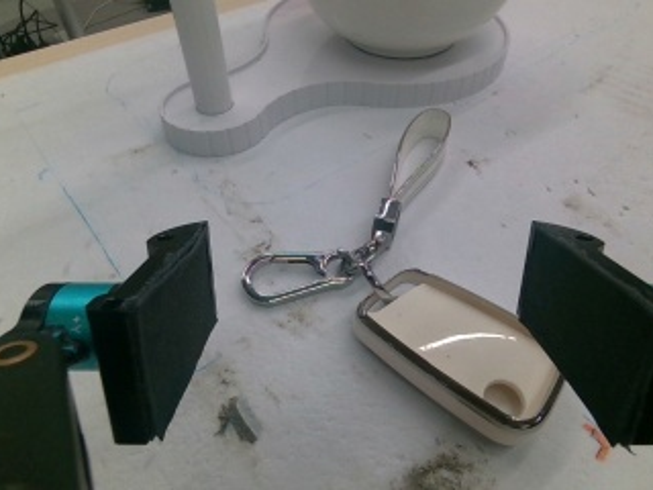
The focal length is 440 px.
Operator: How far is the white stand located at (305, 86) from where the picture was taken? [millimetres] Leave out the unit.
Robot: 255
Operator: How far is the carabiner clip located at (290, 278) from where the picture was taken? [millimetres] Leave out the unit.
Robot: 181
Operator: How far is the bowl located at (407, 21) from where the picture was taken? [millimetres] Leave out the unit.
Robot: 241
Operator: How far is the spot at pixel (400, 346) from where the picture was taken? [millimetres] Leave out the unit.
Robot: 146
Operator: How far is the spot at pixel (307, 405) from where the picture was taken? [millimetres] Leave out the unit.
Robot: 147
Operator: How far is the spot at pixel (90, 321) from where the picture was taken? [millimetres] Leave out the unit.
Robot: 70
